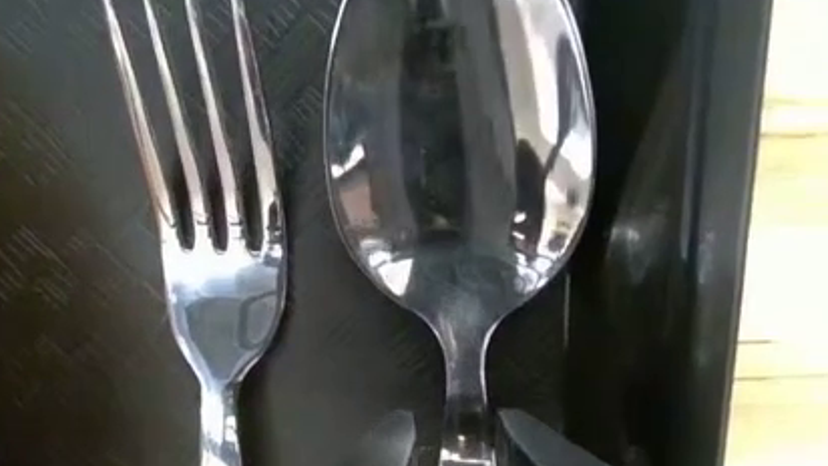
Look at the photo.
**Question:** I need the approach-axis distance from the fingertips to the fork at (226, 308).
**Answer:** 0.020 m

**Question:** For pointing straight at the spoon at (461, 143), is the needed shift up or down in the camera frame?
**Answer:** Up

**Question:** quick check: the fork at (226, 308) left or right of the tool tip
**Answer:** Left

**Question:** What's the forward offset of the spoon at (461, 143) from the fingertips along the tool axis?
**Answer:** 0.007 m

